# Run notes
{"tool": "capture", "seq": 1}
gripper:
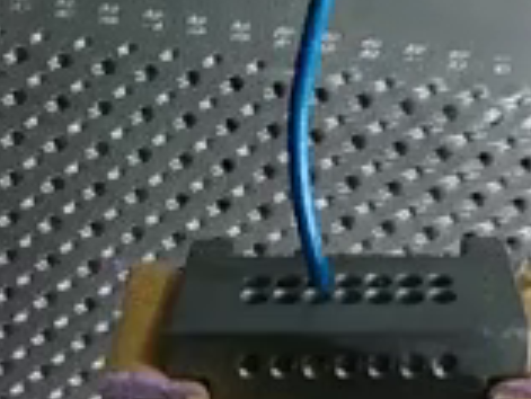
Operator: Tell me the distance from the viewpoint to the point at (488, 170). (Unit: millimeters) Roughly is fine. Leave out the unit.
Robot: 467
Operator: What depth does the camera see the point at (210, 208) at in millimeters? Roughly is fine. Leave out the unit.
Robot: 489
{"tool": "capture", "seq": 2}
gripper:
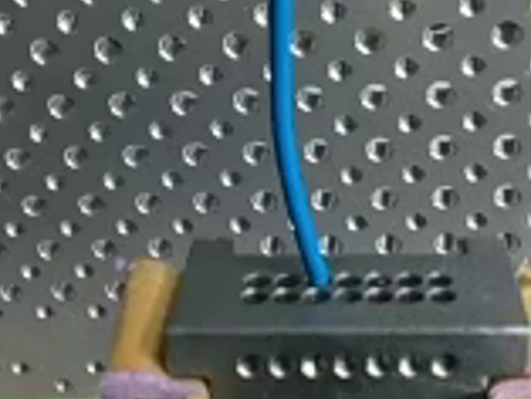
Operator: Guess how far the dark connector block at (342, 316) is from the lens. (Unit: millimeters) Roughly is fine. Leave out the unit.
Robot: 113
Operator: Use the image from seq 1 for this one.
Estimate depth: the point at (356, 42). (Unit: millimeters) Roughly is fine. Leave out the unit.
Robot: 454
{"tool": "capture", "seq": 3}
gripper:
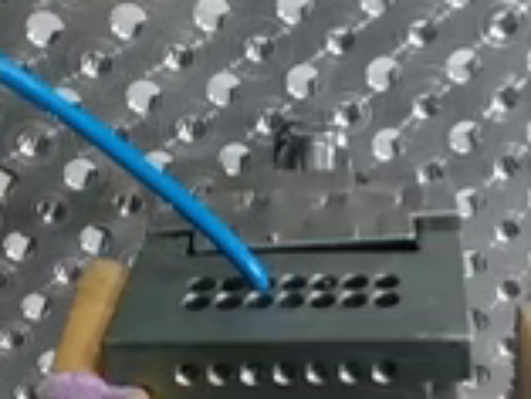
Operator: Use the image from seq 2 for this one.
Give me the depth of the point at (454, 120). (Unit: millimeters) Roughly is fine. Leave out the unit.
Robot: 311
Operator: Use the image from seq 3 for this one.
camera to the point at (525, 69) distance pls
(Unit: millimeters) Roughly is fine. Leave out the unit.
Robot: 248
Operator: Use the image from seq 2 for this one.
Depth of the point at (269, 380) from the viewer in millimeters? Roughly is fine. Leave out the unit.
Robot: 115
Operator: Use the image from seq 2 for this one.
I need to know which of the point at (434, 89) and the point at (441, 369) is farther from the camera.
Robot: point at (434, 89)
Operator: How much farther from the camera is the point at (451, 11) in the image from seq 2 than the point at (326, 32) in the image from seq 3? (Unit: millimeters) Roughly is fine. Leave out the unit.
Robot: 43
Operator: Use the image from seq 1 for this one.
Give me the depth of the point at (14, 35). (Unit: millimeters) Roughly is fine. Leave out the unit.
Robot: 471
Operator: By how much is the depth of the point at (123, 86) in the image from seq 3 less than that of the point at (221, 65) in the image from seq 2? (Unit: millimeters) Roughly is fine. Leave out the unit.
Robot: 57
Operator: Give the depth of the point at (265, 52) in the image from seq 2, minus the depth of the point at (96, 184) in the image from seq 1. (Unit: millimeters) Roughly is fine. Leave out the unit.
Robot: -188
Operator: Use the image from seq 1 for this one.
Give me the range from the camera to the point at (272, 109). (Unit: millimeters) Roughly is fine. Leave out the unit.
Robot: 469
